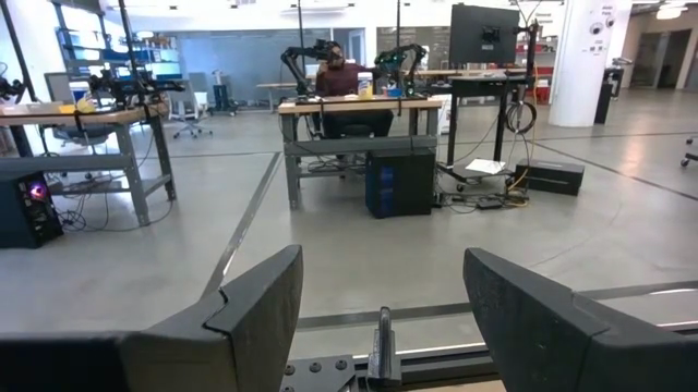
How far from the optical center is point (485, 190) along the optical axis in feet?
9.723

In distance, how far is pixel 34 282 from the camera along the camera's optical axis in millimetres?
2126

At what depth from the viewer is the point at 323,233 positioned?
2.463m

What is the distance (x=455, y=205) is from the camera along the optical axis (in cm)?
274.9

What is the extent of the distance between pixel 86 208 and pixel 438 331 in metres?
3.240

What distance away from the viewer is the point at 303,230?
8.315ft

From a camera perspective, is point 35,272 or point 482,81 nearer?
point 35,272

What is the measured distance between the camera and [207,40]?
192.18 inches

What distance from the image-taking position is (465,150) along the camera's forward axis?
3.664 m

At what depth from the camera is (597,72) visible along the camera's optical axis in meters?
4.522

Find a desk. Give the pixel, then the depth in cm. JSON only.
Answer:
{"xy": [360, 106], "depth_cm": 248.3}

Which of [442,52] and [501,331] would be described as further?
[442,52]

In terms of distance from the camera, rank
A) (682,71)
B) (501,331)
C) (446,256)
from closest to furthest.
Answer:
1. (501,331)
2. (446,256)
3. (682,71)

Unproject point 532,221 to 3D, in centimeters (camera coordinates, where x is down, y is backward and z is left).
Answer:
(14.9, -242.3, -124.6)

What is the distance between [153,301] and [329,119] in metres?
1.731

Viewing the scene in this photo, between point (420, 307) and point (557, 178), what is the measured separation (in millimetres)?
1996

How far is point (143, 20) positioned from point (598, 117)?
6.361m

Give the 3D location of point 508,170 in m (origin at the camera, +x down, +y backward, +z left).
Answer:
(-0.264, -3.142, -1.399)
